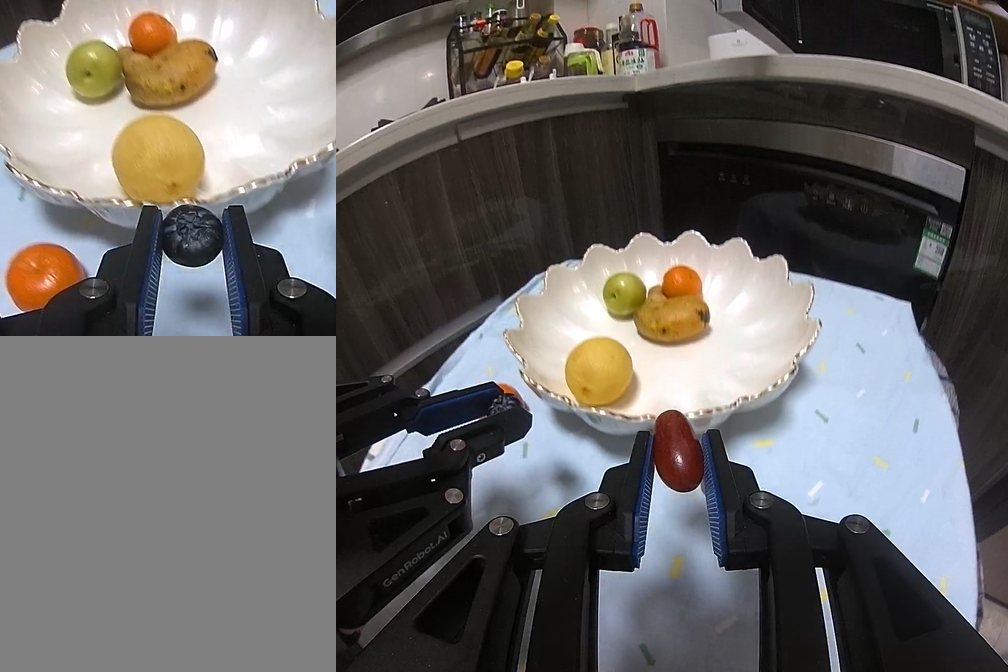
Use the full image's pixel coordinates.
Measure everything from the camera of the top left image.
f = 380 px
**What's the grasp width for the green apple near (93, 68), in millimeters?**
47 mm.

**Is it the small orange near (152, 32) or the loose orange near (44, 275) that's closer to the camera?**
The loose orange.

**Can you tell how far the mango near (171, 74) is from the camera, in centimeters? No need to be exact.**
29 cm.

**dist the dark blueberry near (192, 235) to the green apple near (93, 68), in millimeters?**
214 mm.

